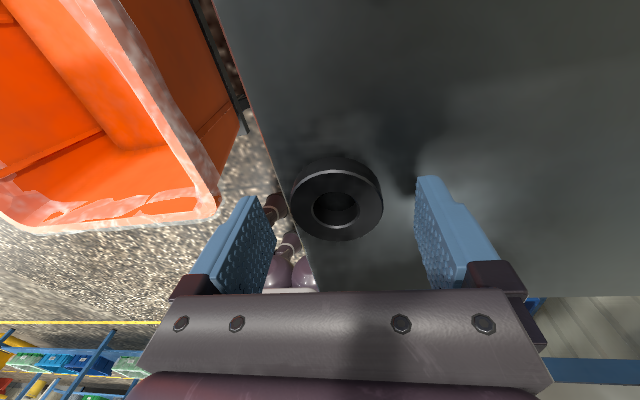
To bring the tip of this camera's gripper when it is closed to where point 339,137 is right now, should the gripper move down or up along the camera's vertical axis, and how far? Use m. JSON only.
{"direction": "up", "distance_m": 0.039}

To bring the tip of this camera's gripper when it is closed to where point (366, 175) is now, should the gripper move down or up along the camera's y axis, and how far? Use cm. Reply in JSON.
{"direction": "up", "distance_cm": 2.0}

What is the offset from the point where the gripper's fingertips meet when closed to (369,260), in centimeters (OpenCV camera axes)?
(2.8, 3.9, 4.5)

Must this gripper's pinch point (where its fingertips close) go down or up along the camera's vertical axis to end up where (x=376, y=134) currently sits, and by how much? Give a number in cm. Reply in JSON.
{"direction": "up", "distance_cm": 3.9}

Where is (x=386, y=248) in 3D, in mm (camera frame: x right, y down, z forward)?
(47, 35, 165)

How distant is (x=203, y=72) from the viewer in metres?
0.586

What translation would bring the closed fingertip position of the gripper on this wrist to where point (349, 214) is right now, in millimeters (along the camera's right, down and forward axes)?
(8, 1, 8)

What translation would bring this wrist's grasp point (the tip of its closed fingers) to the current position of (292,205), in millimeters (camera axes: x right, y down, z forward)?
(-25, -4, -3)

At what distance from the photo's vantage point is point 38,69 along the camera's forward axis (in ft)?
2.184

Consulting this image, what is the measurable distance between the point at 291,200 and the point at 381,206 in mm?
48

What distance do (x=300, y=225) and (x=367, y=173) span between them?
0.049 meters

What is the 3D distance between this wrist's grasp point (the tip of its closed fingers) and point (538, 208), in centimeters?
11.5

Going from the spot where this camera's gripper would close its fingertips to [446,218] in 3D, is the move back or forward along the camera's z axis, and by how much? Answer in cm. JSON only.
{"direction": "back", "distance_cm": 4.4}

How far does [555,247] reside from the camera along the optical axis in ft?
0.494

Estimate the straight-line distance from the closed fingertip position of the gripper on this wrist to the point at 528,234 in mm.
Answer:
123

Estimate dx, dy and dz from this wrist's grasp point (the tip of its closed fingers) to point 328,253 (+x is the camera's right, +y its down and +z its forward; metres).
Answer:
(-0.003, 0.033, 0.044)

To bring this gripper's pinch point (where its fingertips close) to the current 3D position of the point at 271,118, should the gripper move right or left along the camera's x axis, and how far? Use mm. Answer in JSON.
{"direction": "left", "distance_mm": 33}

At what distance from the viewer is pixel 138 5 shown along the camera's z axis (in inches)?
15.83

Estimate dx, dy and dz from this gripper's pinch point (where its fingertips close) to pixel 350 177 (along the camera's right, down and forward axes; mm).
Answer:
(5, -18, -18)

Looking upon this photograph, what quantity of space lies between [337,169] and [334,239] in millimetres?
49
